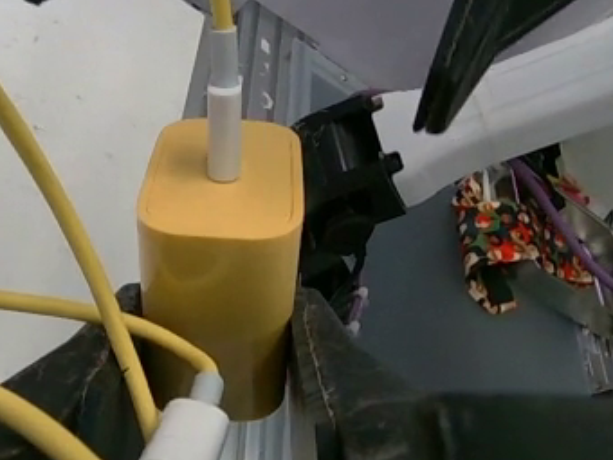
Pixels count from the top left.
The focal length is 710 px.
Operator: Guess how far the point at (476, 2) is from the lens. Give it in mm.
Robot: 104
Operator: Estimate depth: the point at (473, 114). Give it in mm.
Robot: 443
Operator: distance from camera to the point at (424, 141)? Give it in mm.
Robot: 452
